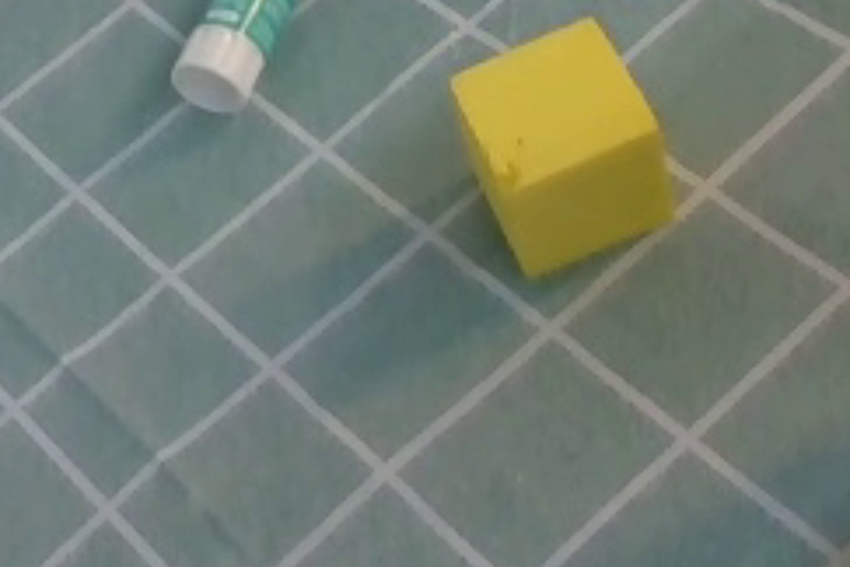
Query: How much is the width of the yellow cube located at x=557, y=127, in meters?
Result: approx. 0.037m
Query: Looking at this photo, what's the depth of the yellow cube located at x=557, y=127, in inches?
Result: approx. 17.4in
